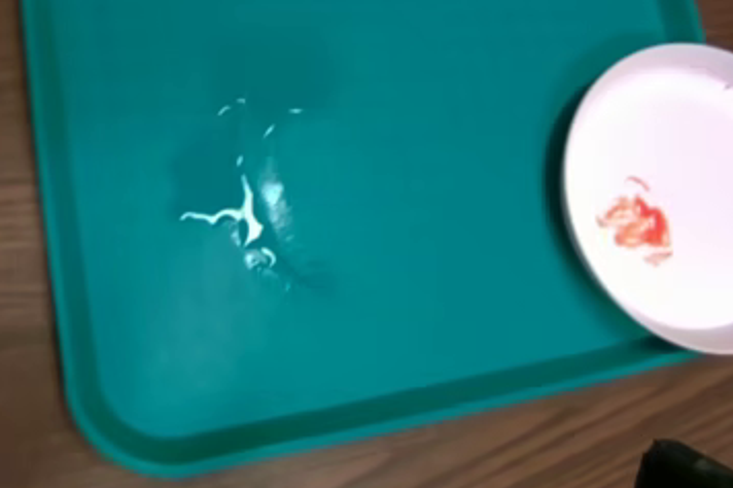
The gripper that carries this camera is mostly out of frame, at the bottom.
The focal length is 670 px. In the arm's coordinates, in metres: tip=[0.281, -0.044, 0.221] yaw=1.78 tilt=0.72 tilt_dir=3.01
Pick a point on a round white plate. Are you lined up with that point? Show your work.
Round white plate: pixel (703, 176)
Spot straight below the gripper: (167, 403)
Error right in the image ~ 0.319 m
Error up in the image ~ 0.139 m
Image right, in the arm's axes = (cos(yaw), sin(yaw)) = (cos(1.78), sin(1.78)) = (-0.208, 0.978)
Image up, in the arm's axes = (-sin(yaw), cos(yaw)) = (-0.978, -0.208)
Move = error right * image right + error up * image up = 0.319 * (-0.208, 0.978) + 0.139 * (-0.978, -0.208) = (-0.202, 0.283) m
Target = tip + move = (0.281, -0.044) + (-0.202, 0.283) = (0.079, 0.239) m
Distance to move = sqrt((-0.202)**2 + 0.283**2) = 0.348 m
Lined up (within 0.02 m)? 0.348 >= 0.02, so no
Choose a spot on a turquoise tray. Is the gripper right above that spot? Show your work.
Turquoise tray: pixel (322, 42)
Spot straight below the gripper: (167, 403)
Error right in the image ~ 0.072 m
Error up in the image ~ 0.193 m
Image right, in the arm's axes = (cos(yaw), sin(yaw)) = (cos(1.78), sin(1.78)) = (-0.208, 0.978)
Image up, in the arm's axes = (-sin(yaw), cos(yaw)) = (-0.978, -0.208)
Move = error right * image right + error up * image up = 0.072 * (-0.208, 0.978) + 0.193 * (-0.978, -0.208) = (-0.204, 0.030) m
Target = tip + move = (0.281, -0.044) + (-0.204, 0.030) = (0.077, -0.014) m
Distance to move = sqrt((-0.204)**2 + 0.030**2) = 0.206 m
Lined up (within 0.02 m)? 0.206 >= 0.02, so no
